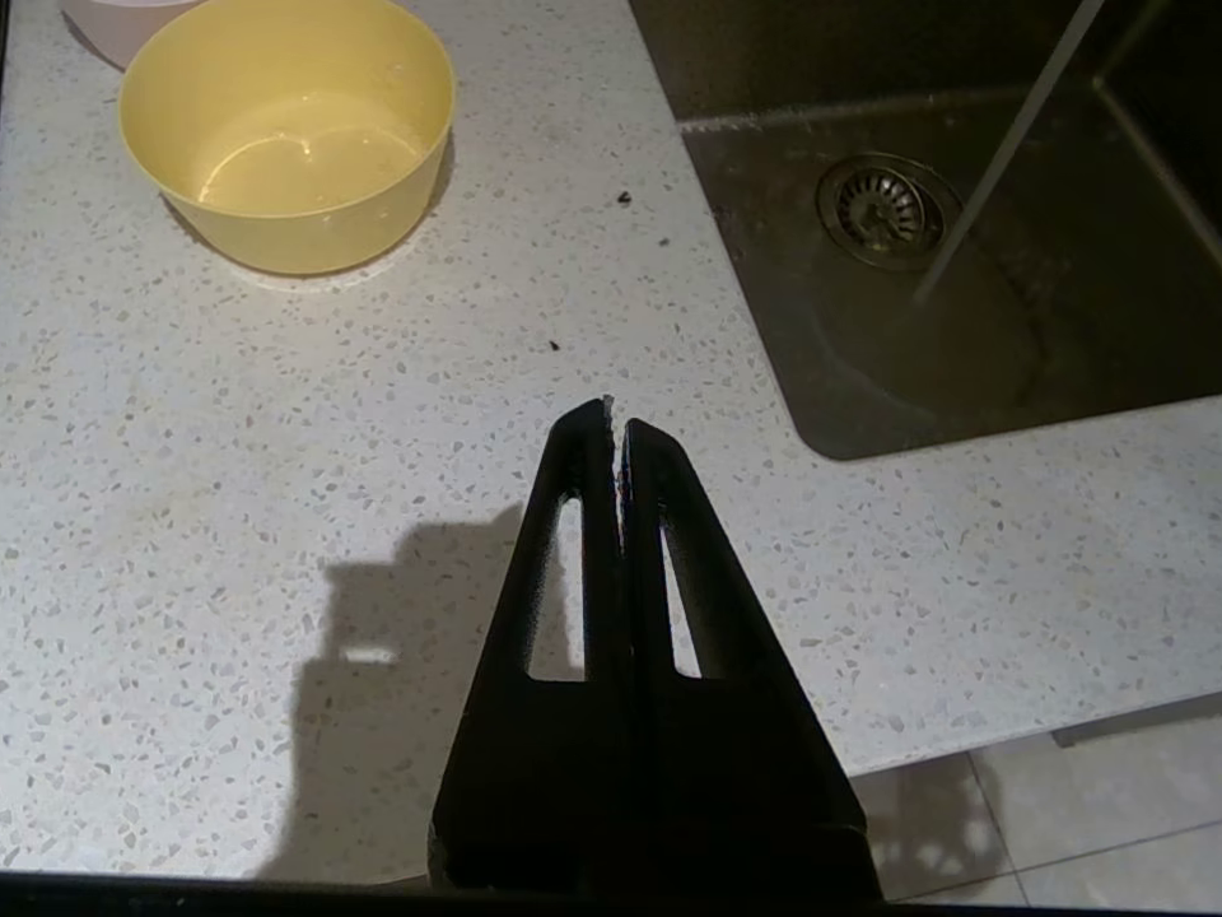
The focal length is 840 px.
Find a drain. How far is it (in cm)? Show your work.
Pixel: (885, 199)
Edge pixels: (824, 176), (941, 239)
Apparent size = √((941 - 824)² + (239 - 176)²) = 133 px
True size ≈ 10.0 cm
Depth = focal length · true size / apparent size = 840 · 10.0 / 133 = 63.2 cm
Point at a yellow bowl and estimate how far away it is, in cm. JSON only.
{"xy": [285, 99], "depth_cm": 33.9}
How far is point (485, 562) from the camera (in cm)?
27.1
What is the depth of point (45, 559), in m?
0.26
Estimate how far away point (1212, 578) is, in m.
0.29
